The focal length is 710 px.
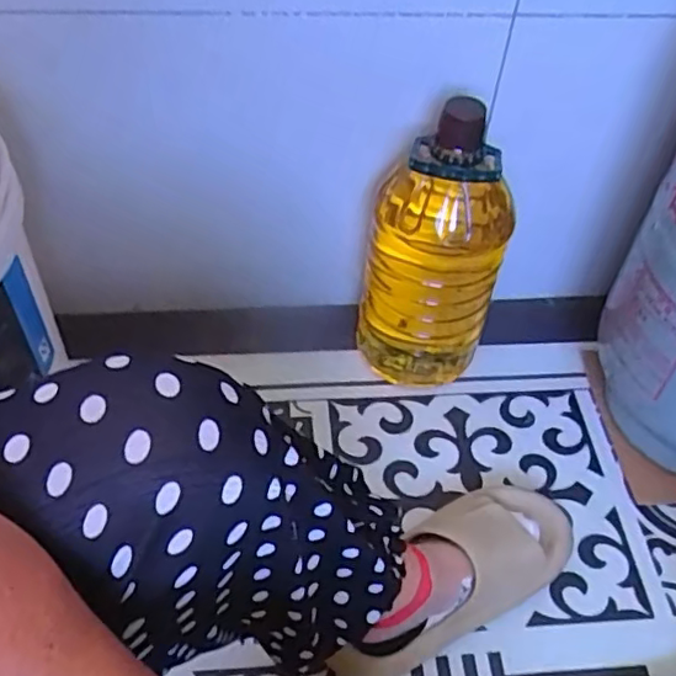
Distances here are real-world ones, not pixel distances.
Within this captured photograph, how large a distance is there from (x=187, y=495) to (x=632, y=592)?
0.595 m

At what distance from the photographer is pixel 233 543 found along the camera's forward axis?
0.381 metres

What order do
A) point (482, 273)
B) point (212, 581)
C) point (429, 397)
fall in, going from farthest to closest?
1. point (429, 397)
2. point (482, 273)
3. point (212, 581)

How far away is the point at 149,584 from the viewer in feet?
1.179

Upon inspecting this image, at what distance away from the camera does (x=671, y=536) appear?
792 millimetres

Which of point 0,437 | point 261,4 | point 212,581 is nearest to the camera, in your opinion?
point 0,437

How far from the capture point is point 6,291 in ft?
2.129

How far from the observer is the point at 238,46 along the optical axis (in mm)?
741

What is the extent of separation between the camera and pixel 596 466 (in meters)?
0.853

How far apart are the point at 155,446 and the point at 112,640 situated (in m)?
0.091

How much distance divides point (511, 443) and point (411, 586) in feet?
1.022

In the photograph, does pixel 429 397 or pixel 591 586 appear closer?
pixel 591 586

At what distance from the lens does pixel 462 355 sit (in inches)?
35.61

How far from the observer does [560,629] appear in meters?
0.716

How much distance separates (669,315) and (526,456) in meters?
0.246

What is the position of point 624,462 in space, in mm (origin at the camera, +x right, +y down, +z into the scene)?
(351, 154, 858)

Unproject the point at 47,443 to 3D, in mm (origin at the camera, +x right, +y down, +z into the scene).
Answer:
(-141, 52, 339)

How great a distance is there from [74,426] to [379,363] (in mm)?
612

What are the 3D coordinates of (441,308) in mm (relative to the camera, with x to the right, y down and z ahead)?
(118, -31, 818)

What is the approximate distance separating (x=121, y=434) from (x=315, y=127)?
2.043 ft

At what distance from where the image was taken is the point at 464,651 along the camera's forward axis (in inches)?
27.47

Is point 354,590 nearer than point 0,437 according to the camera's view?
No

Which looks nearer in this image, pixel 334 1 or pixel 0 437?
pixel 0 437
